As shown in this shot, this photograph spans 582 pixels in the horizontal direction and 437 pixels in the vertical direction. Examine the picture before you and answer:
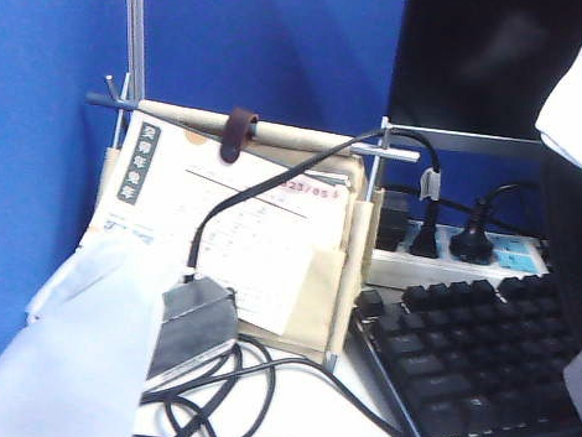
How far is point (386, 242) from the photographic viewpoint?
1.684ft

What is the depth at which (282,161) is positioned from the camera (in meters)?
0.402

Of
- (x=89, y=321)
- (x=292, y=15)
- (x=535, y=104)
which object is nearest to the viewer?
(x=89, y=321)

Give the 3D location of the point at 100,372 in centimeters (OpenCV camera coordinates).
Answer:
(-9.5, 7.7, 28.9)

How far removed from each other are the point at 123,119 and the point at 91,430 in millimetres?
261

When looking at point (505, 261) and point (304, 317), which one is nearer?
point (304, 317)

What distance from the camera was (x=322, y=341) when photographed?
38.7cm

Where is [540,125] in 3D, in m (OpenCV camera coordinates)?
(0.152, -0.057, 0.335)

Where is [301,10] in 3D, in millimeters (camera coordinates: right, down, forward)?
(11, -205, 559)

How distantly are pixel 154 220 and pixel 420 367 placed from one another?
20.8 cm

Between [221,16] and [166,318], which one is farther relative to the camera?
[221,16]

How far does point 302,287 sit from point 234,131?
12.0cm

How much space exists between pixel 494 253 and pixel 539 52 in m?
0.191

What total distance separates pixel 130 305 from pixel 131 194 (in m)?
0.107

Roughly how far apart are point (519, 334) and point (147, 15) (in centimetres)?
44.3

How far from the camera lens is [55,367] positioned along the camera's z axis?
0.293 meters

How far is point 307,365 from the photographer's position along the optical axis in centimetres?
38.5

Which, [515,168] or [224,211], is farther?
[515,168]

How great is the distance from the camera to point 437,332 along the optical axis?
38.7 centimetres

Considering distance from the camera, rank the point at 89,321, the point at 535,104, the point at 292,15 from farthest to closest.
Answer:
the point at 292,15 → the point at 535,104 → the point at 89,321

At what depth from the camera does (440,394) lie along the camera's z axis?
33.3 centimetres

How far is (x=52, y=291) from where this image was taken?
0.361 metres

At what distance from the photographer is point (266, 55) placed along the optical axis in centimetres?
57.6
